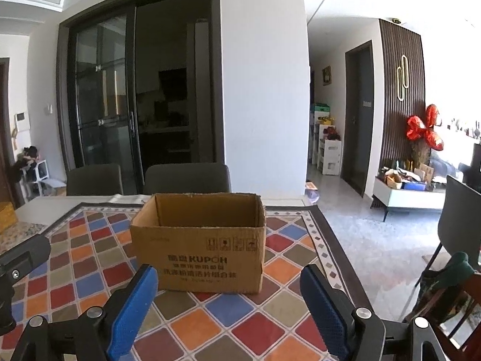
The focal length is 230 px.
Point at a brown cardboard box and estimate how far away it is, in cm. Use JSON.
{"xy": [204, 243], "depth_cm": 35.5}
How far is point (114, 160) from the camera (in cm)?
178.7
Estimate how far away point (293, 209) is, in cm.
74.2
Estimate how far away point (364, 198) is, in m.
2.580
